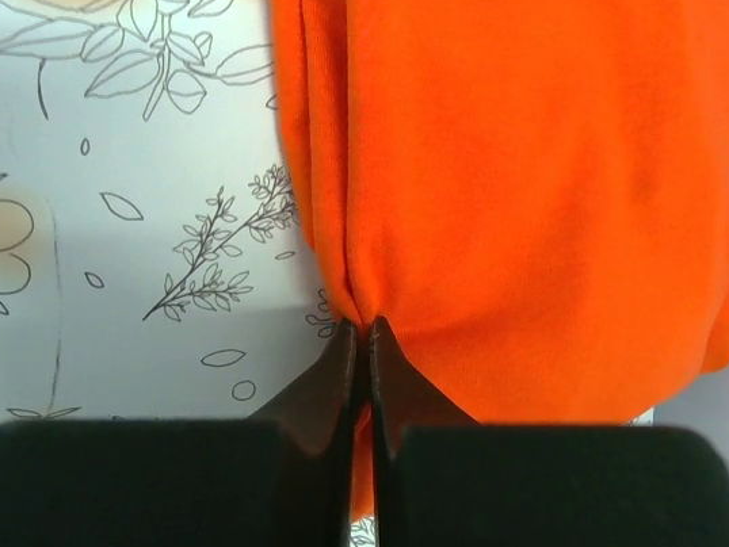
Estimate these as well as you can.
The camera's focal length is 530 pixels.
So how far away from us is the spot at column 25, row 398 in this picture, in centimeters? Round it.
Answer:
12cm
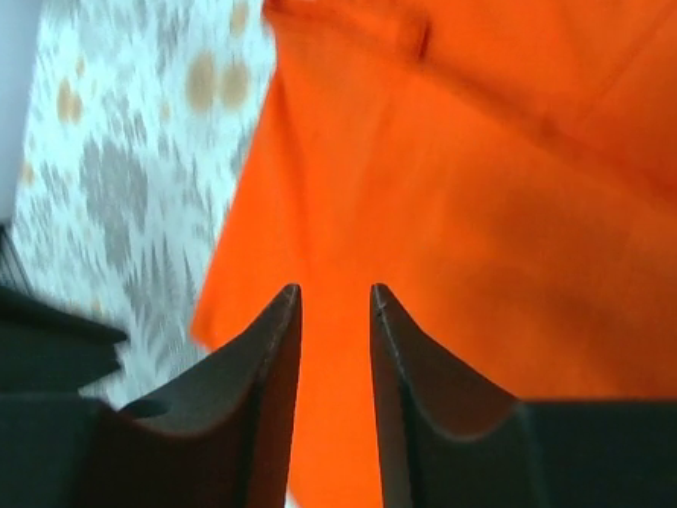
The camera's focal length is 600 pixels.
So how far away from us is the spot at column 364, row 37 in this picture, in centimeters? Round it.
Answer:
25cm
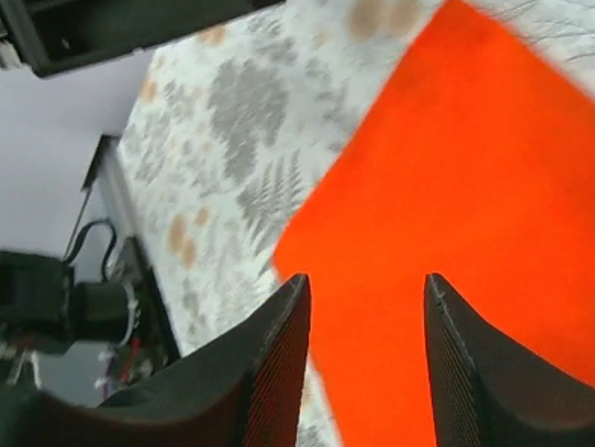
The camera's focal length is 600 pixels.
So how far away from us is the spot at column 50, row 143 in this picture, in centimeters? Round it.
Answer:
83cm
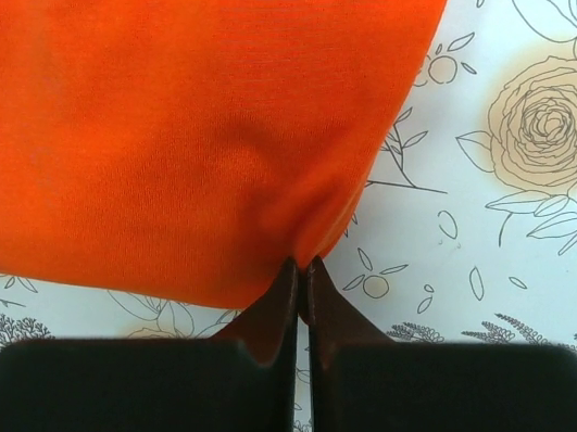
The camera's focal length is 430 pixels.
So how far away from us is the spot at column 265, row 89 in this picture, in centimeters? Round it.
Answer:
13cm
